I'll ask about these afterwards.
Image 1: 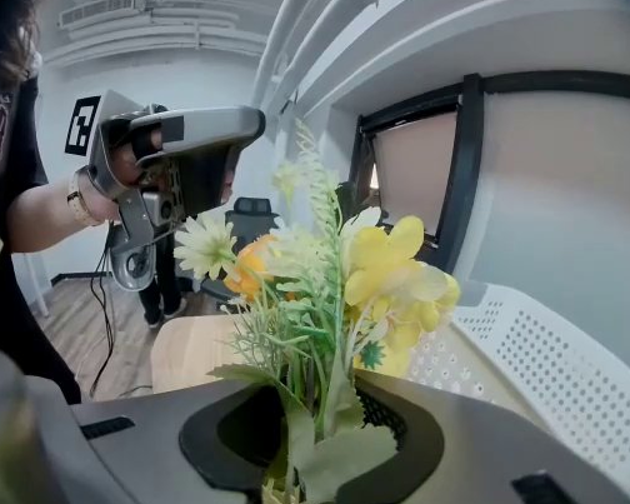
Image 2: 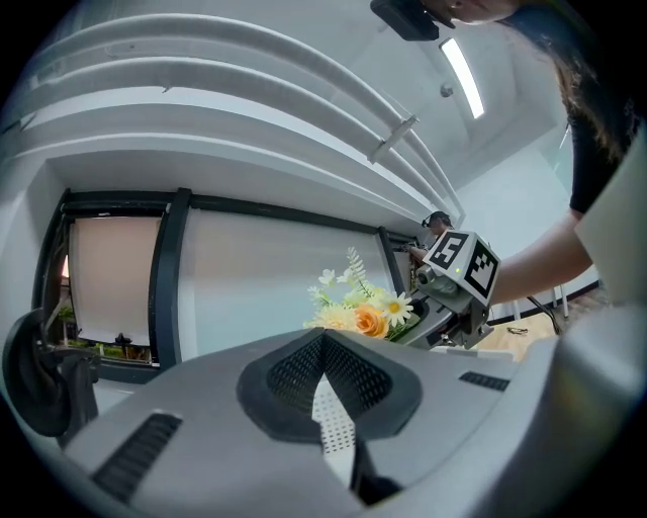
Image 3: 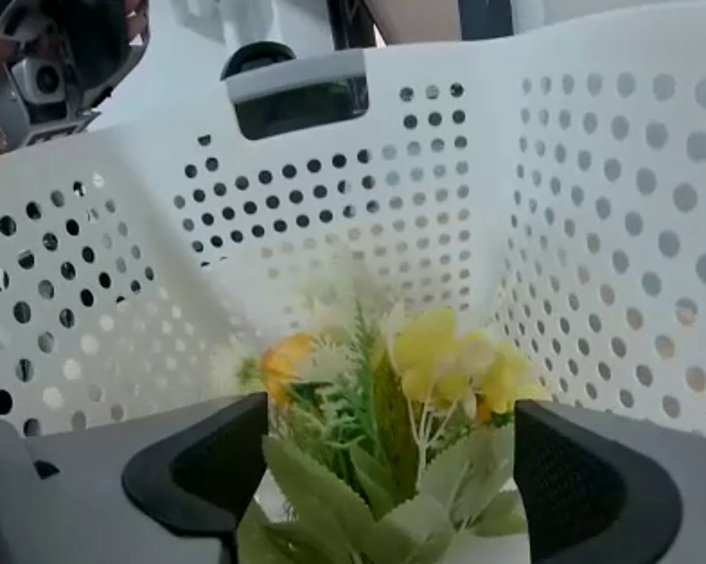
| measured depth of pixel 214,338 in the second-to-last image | 59.1 cm |
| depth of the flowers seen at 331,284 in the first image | 9.6 cm |
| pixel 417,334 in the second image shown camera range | 15.2 cm |
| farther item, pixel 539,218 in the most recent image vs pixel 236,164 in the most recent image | Pixel 236,164 in the most recent image |
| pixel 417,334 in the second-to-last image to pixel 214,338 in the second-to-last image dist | 82.7 cm |
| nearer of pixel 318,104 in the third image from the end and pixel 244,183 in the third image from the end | Pixel 318,104 in the third image from the end |
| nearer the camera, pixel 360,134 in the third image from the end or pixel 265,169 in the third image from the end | Pixel 360,134 in the third image from the end |
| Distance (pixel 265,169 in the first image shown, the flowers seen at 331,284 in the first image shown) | 242.4 cm |
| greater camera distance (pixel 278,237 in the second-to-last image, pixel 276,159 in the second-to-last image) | Pixel 278,237 in the second-to-last image |
